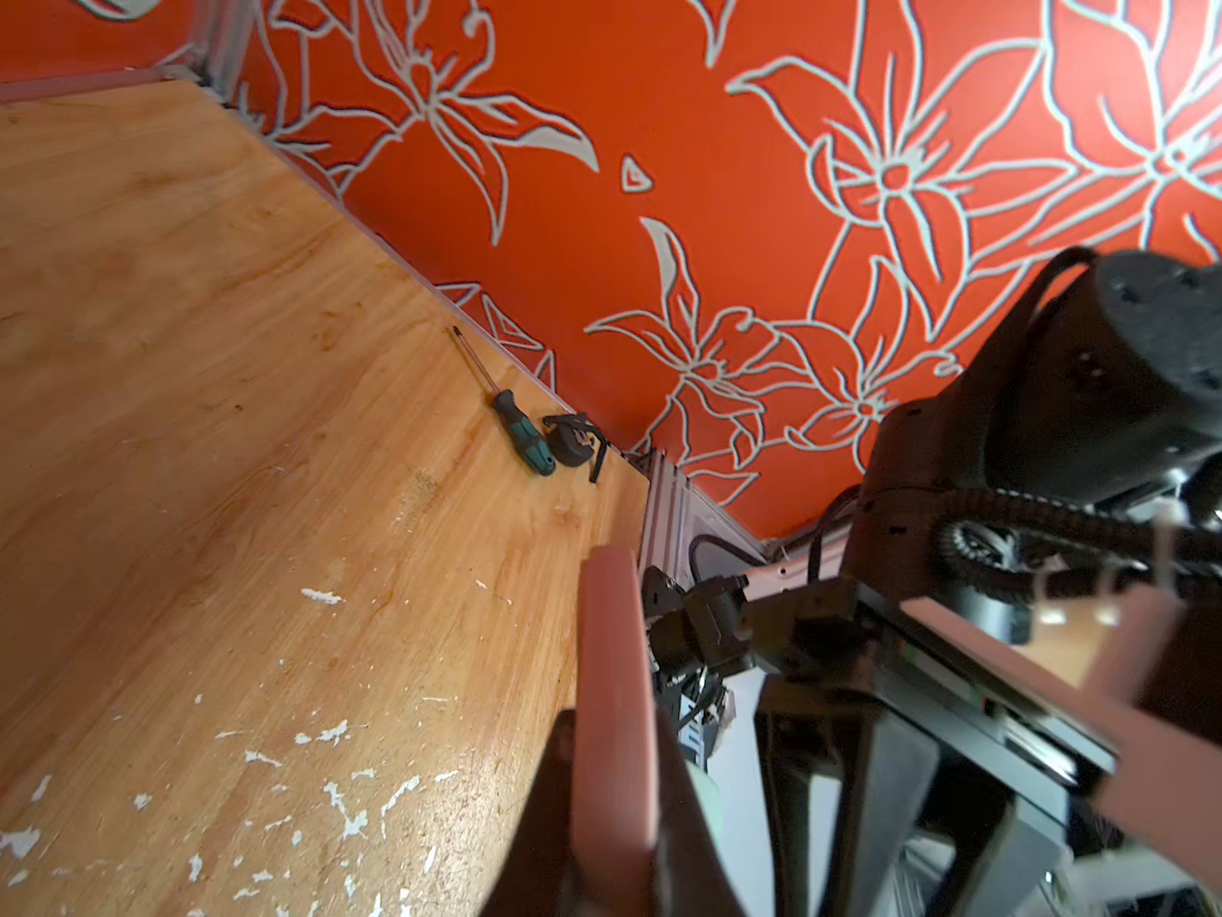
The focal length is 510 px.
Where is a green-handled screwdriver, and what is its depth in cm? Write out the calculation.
Location: (518, 429)
Edges: (456, 337), (550, 474)
Apparent size = √((550 − 456)² + (474 − 337)²) = 166 px
Physical size ≈ 20.0 cm
Depth = focal length × physical size / apparent size = 510 × 20.0 / 166 = 61.4 cm
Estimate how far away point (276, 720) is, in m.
0.336
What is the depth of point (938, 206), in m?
0.565
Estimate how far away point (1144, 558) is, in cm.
12.4
